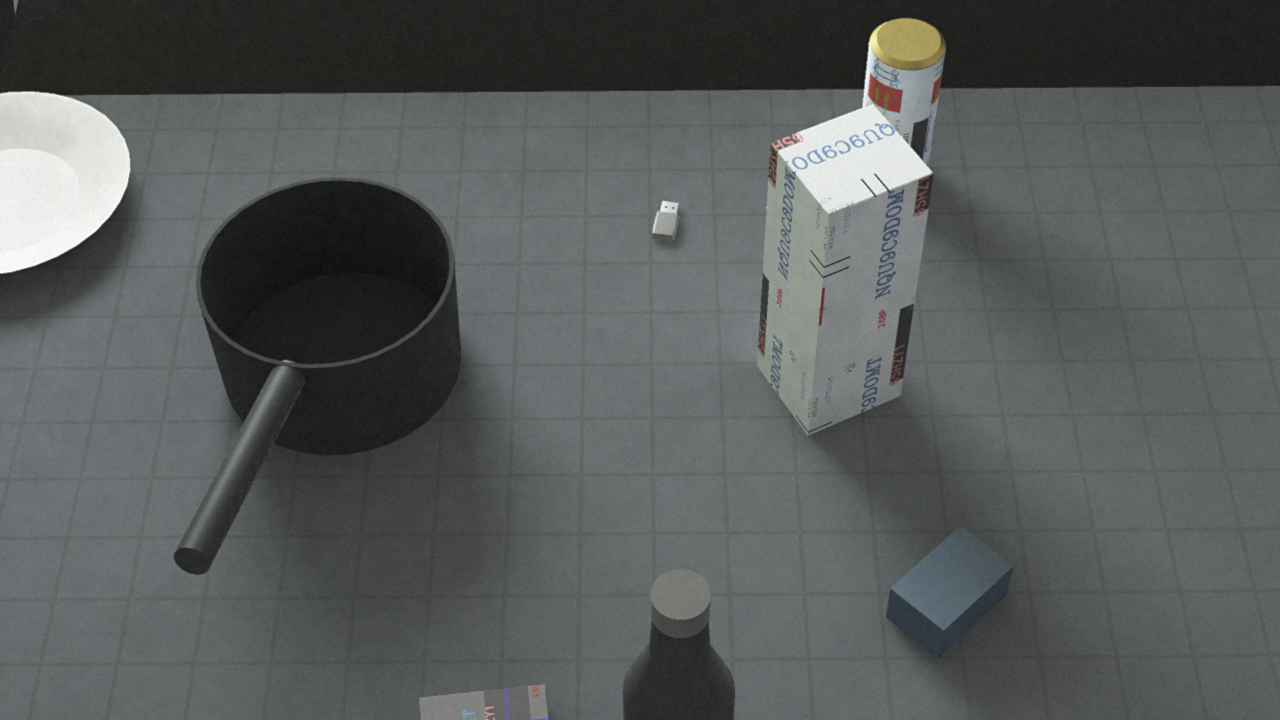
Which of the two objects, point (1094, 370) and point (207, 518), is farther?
point (1094, 370)

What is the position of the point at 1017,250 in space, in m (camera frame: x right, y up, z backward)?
(0.275, 0.080, -1.465)

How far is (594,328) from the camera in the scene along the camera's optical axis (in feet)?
4.657

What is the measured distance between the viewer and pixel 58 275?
4.771 feet

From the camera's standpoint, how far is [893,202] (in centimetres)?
121.4

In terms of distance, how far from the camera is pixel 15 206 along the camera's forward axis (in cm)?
149.3

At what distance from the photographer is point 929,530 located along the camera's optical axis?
1307 millimetres

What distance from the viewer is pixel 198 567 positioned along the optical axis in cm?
115.9

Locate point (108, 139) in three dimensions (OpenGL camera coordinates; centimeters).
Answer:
(-40.0, 16.6, -151.4)

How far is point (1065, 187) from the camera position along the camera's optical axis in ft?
4.940

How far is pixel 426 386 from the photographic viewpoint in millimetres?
1341

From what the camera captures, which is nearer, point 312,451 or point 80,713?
point 80,713

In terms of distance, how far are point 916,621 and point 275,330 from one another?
19.49 inches

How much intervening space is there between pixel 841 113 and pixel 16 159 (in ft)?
2.067

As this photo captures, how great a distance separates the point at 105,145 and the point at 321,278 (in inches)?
8.36

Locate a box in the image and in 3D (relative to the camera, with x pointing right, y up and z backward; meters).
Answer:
[841,266], at (0.124, 0.057, -1.236)

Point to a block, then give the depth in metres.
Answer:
(949, 591), 1.238 metres

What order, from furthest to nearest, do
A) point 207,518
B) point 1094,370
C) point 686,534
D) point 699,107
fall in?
point 699,107, point 1094,370, point 686,534, point 207,518

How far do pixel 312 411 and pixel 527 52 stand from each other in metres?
0.663
